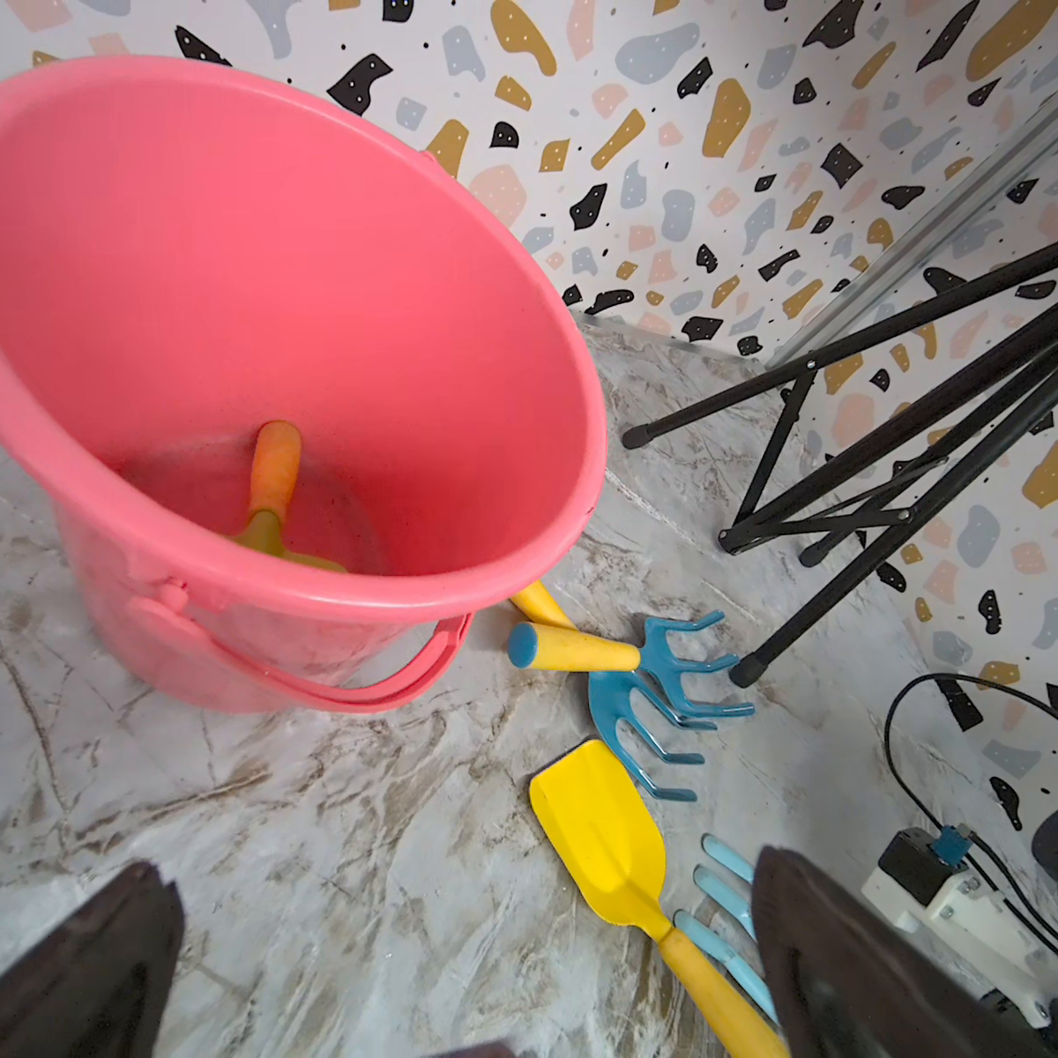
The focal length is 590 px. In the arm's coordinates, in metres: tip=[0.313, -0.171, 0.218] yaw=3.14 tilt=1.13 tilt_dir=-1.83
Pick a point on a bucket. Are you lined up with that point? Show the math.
Bucket: at (197, 262)
Going straight down, the gripper lands at: (236, 946)
Offset right in the picture ≈ -0.084 m
Offset up in the picture ≈ 0.226 m
Picture right, in the arm's axes = (cos(yaw), sin(yaw)) = (cos(3.14), sin(3.14)) = (-1.000, 0.002)
Picture up, in the arm's axes = (-sin(yaw), cos(yaw)) = (-0.002, -1.000)
Move = offset right × picture right + offset up × picture up = -0.084 × (-1.000, 0.002) + 0.226 × (-0.002, -1.000) = (0.084, -0.226) m
Target = tip + move = (0.313, -0.171) + (0.084, -0.226) = (0.397, -0.397) m
Distance to move = √(0.084² + (-0.226)²) = 0.241 m
Lined up (within 0.02 m)? 0.241 ≥ 0.02, so no
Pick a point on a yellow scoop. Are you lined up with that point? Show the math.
Yellow scoop: at (585, 802)
Going straight down, the gripper lands at: (236, 946)
Offset right in the picture ≈ 0.184 m
Offset up in the picture ≈ 0.070 m
Picture right, in the arm's axes = (cos(yaw), sin(yaw)) = (cos(3.14), sin(3.14)) = (-1.000, 0.002)
Picture up, in the arm's axes = (-sin(yaw), cos(yaw)) = (-0.002, -1.000)
Move = offset right × picture right + offset up × picture up = 0.184 × (-1.000, 0.002) + 0.070 × (-0.002, -1.000) = (-0.184, -0.070) m
Target = tip + move = (0.313, -0.171) + (-0.184, -0.070) = (0.129, -0.241) m
Distance to move = √((-0.184)² + (-0.070)²) = 0.197 m
Lined up (within 0.02 m)? 0.197 ≥ 0.02, so no
